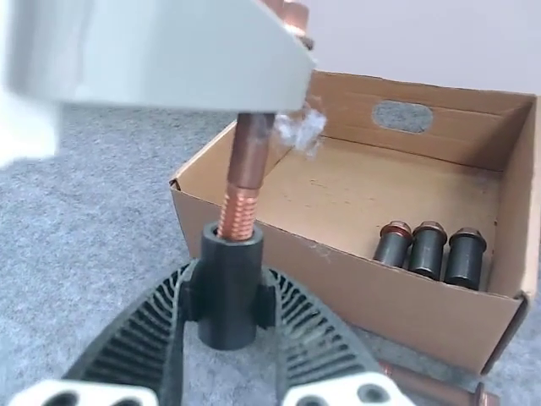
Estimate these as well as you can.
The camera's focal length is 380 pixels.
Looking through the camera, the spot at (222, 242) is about 10.5 centimeters away.
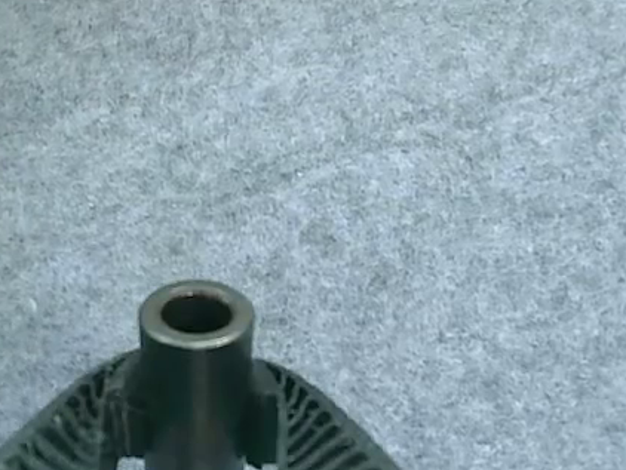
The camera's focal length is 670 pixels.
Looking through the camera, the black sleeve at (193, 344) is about 10.4 centimeters away.
